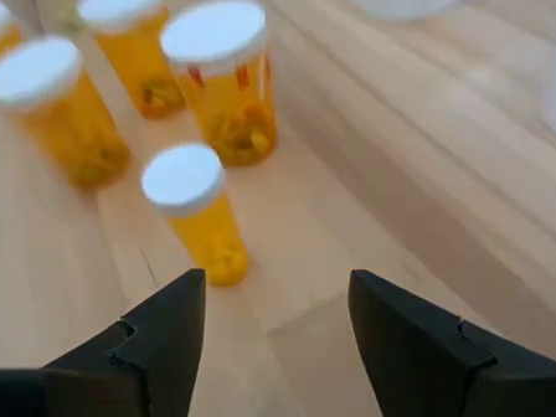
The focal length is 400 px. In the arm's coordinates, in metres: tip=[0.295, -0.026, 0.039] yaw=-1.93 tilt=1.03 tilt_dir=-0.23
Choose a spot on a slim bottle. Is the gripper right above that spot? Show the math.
Slim bottle: at (195, 212)
Going straight down, the gripper lands at: (304, 350)
Offset right in the image ~ -0.027 m
Offset up in the image ~ 0.030 m
Image right, in the arm's axes = (cos(yaw), sin(yaw)) = (cos(-1.93), sin(-1.93)) = (-0.352, -0.936)
Image up, in the arm's axes = (-sin(yaw), cos(yaw)) = (0.936, -0.352)
Move = offset right * image right + offset up * image up = -0.027 * (-0.352, -0.936) + 0.030 * (0.936, -0.352) = (0.038, 0.015) m
Goal = tip + move = (0.295, -0.026) + (0.038, 0.015) = (0.333, -0.011) m
Length of the move = sqrt(0.038**2 + 0.015**2) = 0.041 m
Lined up (within 0.02 m)? 0.041 >= 0.02, so no
